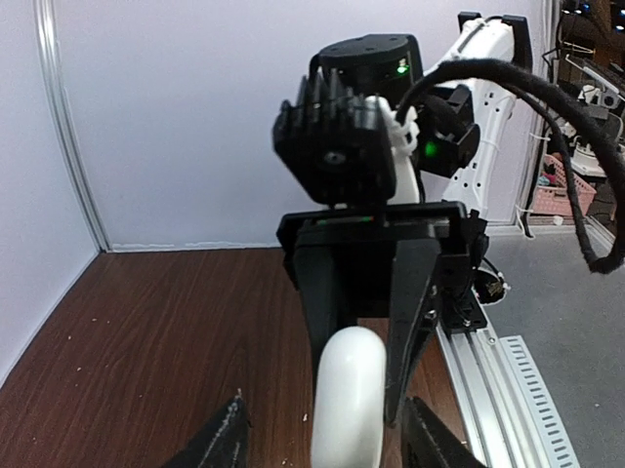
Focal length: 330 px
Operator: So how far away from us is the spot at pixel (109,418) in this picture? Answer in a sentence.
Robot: The scene depth at the spot at pixel (109,418) is 32.6 centimeters.
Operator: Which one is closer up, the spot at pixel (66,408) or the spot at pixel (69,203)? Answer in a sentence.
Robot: Between the spot at pixel (69,203) and the spot at pixel (66,408), the nearer to the camera turns out to be the spot at pixel (66,408).
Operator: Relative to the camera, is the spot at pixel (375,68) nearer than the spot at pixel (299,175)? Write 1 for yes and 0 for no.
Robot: 0
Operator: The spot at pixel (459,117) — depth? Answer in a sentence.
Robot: Seen from the camera, the spot at pixel (459,117) lies at a depth of 23.2 centimeters.
